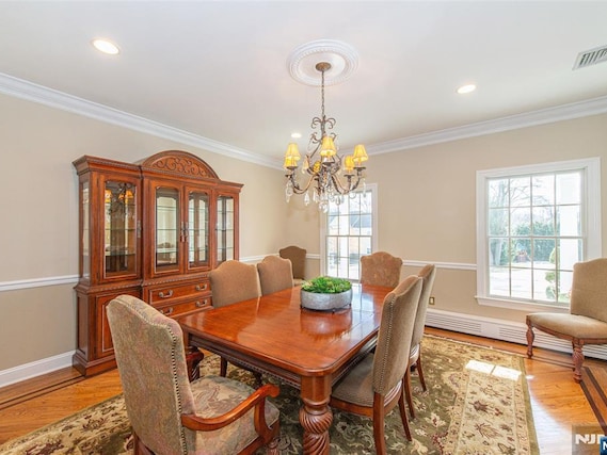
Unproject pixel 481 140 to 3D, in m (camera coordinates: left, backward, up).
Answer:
(-2.24, -3.53, 1.10)

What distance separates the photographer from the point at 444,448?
5.58 feet

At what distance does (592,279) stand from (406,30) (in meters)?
2.95

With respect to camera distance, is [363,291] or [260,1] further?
[363,291]

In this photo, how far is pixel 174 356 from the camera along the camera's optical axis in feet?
3.32

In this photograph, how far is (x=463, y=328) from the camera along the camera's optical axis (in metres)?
3.60

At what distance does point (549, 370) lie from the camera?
2.65 metres

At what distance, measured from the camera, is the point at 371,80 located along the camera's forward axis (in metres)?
2.41

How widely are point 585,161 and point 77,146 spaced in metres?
5.27

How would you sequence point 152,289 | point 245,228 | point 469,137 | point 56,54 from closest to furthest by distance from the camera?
point 56,54 → point 152,289 → point 469,137 → point 245,228

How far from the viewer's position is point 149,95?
8.67 feet

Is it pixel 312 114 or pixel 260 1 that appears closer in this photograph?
pixel 260 1

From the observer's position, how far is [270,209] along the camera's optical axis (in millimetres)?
5006

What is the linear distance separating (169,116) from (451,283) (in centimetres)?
410

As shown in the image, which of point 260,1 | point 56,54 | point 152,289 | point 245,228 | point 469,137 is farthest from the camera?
point 245,228

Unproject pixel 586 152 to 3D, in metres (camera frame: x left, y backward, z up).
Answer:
(-2.98, -2.98, 0.79)

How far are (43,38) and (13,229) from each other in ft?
5.30

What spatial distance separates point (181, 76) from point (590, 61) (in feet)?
10.7

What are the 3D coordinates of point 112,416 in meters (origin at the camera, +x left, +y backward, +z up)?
(1.38, -1.97, -1.36)

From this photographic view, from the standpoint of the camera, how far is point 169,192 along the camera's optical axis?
3.16 m

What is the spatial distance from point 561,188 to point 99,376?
5.17 m

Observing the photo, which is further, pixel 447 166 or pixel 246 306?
pixel 447 166

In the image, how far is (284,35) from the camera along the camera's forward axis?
6.04ft
